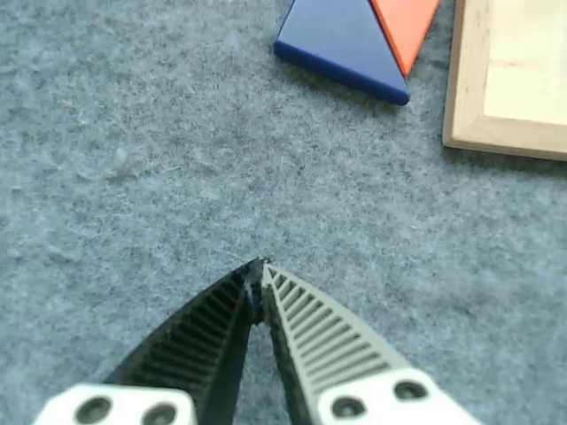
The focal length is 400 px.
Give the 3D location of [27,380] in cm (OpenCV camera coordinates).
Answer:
(-8.4, 5.4, 13.2)

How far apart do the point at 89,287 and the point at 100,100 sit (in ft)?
0.215

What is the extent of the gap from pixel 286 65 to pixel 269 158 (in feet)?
0.114

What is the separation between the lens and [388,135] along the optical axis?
5.33 inches

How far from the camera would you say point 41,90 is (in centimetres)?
14.4

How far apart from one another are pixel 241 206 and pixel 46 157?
0.233 feet

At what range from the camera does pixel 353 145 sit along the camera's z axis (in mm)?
139

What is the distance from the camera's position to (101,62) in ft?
0.476

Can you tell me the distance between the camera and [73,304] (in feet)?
0.440

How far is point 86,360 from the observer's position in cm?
13.2

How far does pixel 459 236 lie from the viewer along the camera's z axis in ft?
0.440

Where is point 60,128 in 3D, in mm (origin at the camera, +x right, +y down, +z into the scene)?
(-78, -31, 142)

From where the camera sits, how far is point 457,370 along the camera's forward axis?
12.8cm

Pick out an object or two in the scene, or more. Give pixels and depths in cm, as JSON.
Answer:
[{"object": "dark blue triangle", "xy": [341, 40], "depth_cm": 13.5}]

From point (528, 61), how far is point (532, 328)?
0.087m
